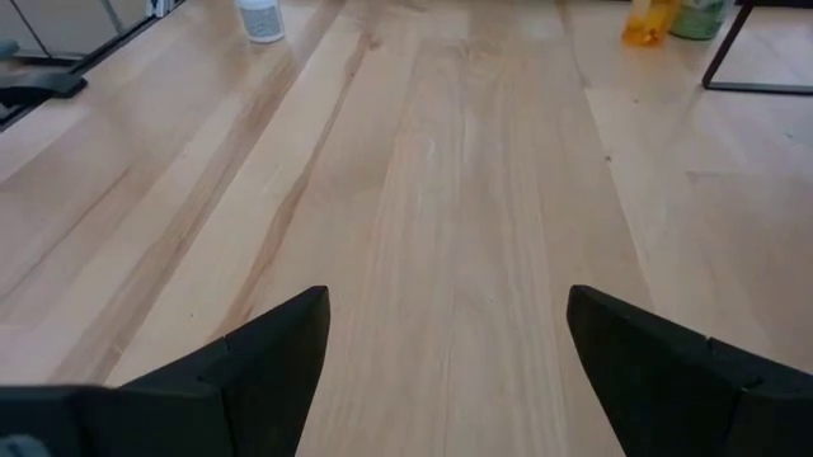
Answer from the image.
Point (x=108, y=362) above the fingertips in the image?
no
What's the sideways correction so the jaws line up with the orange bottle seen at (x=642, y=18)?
right 7.8 in
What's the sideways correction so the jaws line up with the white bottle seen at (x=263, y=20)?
left 5.7 in
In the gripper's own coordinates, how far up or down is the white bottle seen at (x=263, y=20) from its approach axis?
up 4.1 in
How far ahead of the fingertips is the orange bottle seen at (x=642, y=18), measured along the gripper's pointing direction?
12.6 in
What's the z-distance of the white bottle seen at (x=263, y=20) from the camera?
14.6 in
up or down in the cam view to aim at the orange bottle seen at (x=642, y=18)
up
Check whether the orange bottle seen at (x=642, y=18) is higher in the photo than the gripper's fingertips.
yes
